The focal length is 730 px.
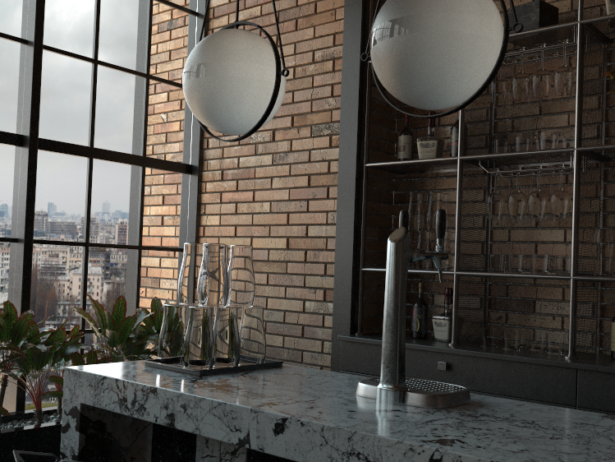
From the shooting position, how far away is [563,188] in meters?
3.72

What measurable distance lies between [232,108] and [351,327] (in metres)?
2.00

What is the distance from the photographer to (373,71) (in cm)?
204

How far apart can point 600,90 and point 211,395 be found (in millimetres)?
2548

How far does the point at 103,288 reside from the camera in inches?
168

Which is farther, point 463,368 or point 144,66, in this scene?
point 144,66

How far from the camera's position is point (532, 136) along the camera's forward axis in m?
3.82

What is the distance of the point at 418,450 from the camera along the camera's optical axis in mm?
1491

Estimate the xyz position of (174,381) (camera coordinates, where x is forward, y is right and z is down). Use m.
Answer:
(2.13, -0.39, 0.44)

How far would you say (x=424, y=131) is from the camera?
4.22 m

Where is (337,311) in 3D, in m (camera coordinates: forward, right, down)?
(4.01, 0.17, 0.44)

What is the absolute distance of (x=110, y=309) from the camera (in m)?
4.31

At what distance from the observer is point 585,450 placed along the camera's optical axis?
4.97 ft

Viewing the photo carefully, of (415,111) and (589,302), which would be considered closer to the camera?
(589,302)

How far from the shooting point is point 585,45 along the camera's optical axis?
3380 mm

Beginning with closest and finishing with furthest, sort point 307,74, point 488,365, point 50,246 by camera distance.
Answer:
1. point 488,365
2. point 50,246
3. point 307,74

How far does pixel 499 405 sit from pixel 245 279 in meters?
0.91

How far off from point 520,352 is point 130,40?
2880 millimetres

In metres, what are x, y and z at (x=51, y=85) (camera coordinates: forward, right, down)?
(4.00, -1.43, -0.81)

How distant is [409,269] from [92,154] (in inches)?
76.0

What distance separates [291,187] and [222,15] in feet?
4.35

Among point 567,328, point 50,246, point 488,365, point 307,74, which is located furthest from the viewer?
point 307,74

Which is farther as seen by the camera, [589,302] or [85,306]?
[85,306]
